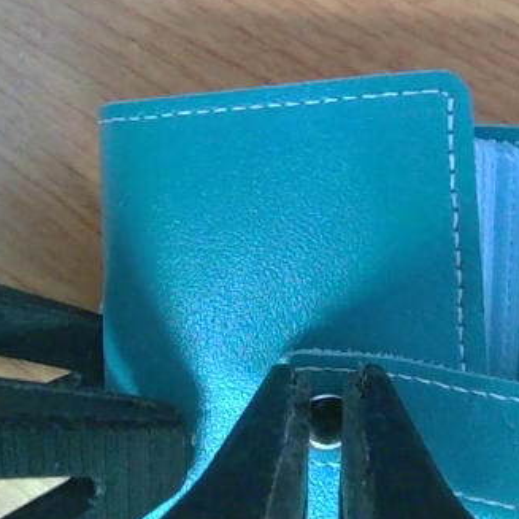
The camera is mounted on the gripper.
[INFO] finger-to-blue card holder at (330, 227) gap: 0.025 m
